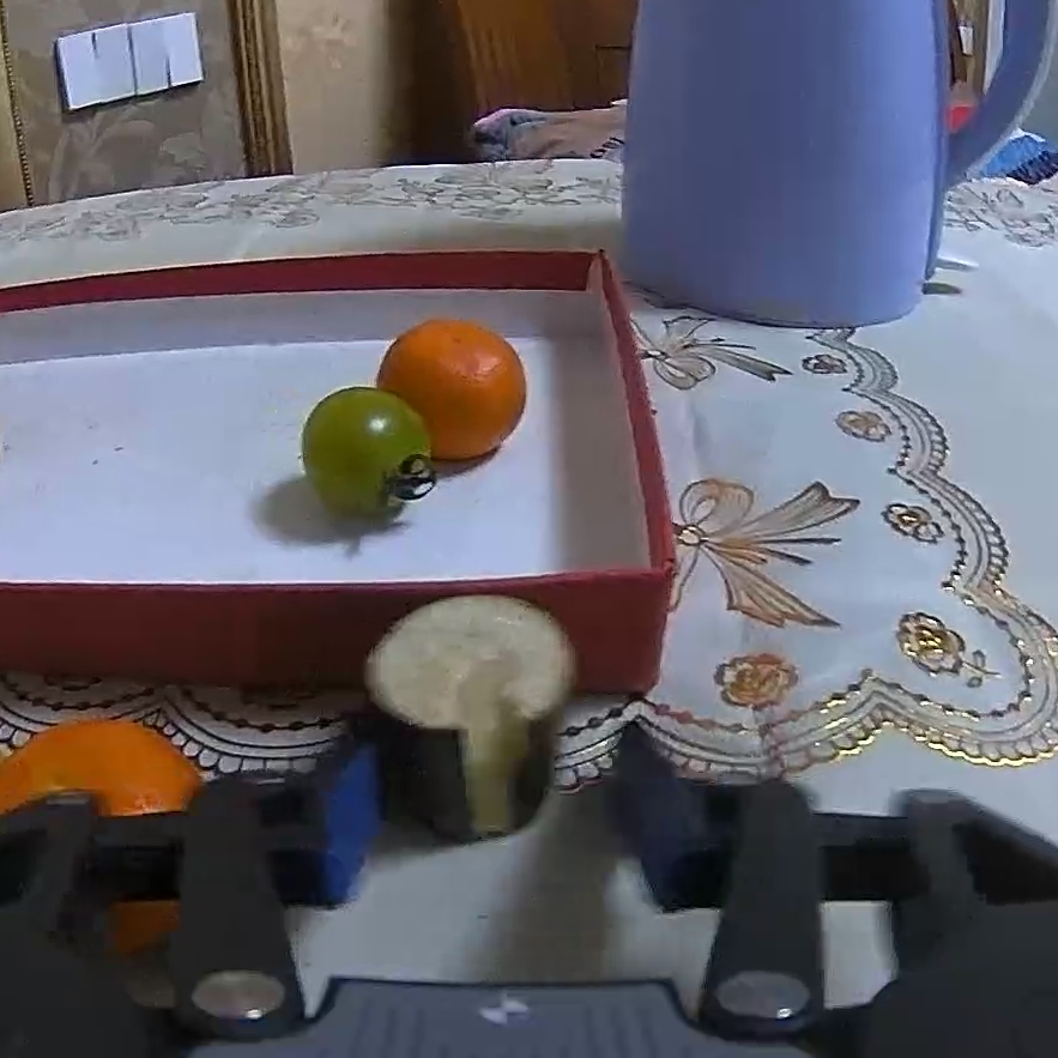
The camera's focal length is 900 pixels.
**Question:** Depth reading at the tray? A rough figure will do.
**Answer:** around 0.25 m

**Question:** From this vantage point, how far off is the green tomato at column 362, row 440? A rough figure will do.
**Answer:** around 0.23 m

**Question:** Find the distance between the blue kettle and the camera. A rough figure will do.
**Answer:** around 0.33 m

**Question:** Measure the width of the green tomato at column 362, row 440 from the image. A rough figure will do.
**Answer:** around 0.03 m

